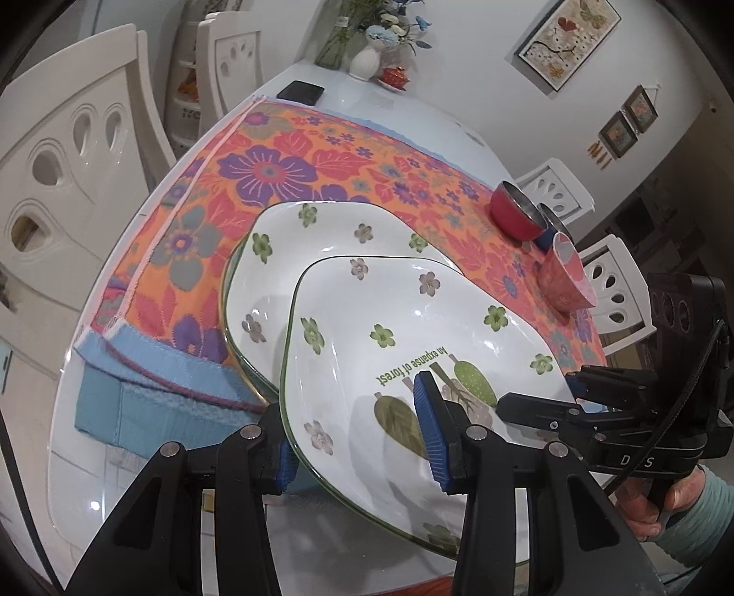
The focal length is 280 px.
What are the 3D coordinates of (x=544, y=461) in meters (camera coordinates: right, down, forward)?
(0.051, 0.044, 0.059)

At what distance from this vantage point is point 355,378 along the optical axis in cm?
13.5

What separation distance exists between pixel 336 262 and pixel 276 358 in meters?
0.062

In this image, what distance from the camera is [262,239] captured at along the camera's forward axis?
0.174m

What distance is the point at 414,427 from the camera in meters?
0.132

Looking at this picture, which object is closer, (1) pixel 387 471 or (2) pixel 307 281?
(1) pixel 387 471

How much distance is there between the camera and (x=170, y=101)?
27.58 inches

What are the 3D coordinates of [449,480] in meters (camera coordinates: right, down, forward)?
(0.023, 0.047, 0.063)

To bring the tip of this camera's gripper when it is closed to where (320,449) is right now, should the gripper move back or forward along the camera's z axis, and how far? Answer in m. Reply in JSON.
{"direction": "back", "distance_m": 0.046}

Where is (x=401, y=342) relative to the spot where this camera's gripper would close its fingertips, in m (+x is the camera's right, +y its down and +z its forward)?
(0.023, -0.013, 0.036)

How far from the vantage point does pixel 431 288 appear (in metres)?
0.188

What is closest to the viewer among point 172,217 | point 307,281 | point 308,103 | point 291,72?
point 307,281

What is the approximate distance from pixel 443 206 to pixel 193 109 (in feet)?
3.251

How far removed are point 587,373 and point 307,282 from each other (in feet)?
0.705

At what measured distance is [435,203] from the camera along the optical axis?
0.385 m

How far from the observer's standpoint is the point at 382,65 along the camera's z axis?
754 mm

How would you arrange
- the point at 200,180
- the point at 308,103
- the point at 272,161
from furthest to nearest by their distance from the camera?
the point at 308,103 → the point at 272,161 → the point at 200,180

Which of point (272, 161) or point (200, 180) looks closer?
point (200, 180)

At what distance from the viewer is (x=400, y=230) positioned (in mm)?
242

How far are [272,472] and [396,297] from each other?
12.9 centimetres

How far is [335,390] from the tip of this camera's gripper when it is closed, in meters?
0.017

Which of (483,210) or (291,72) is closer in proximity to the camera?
(483,210)

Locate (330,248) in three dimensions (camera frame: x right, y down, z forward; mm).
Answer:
(-26, -46, 219)

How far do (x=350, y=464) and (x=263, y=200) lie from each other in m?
0.238

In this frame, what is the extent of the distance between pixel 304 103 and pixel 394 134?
187mm

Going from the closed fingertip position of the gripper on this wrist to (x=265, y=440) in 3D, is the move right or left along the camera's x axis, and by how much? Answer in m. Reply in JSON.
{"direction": "left", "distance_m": 0.029}

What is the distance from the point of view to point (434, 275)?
0.189 metres
